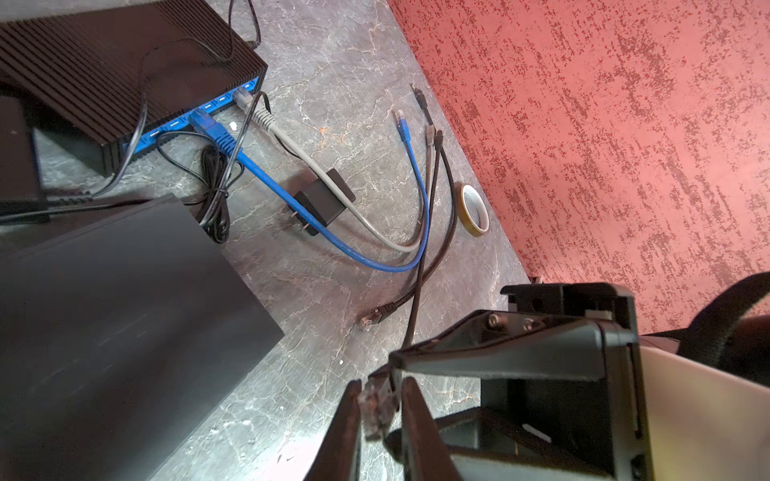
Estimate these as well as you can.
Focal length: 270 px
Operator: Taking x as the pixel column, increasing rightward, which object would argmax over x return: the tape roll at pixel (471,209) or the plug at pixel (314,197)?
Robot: The tape roll
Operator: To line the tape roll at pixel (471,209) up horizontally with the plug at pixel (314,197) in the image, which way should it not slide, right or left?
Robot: Right
